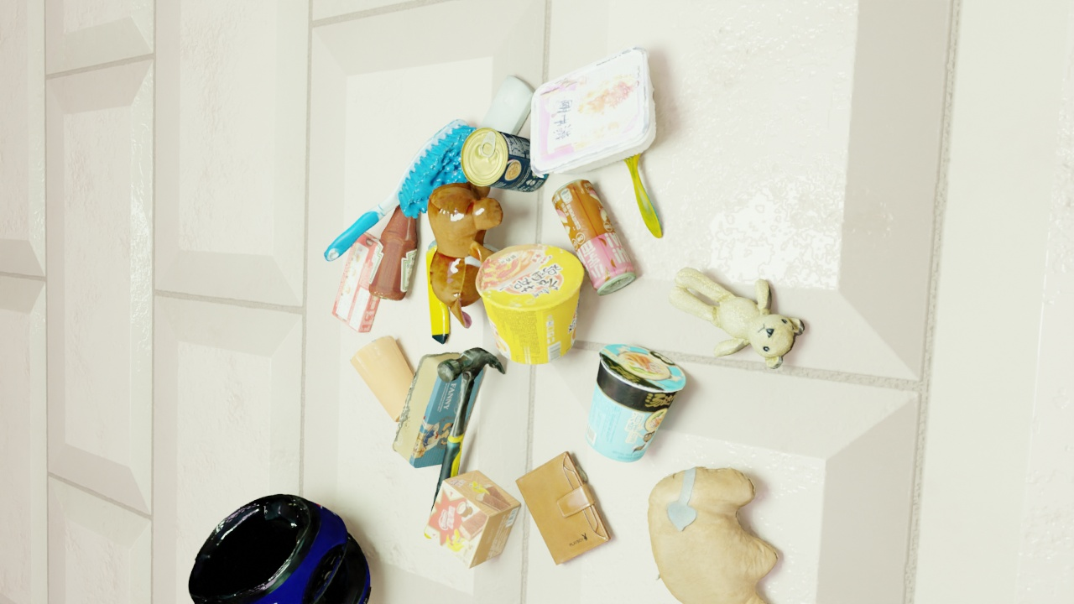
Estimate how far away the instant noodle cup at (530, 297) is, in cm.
100.2
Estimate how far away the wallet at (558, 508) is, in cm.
105.8
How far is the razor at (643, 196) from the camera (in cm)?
97.4
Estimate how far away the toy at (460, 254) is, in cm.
108.1
